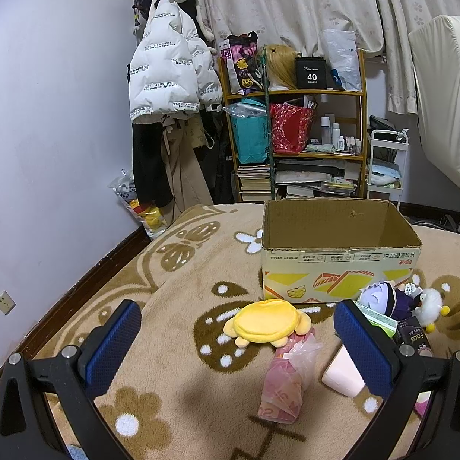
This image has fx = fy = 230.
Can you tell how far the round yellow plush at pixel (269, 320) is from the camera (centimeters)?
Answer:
About 27.8 cm from the camera.
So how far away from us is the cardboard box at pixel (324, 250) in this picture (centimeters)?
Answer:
27.7 cm from the camera.
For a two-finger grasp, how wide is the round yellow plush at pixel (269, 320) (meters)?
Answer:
That'd be about 0.089 m.
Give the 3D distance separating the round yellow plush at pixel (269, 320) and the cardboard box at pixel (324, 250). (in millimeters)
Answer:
Somewhere around 115 mm.
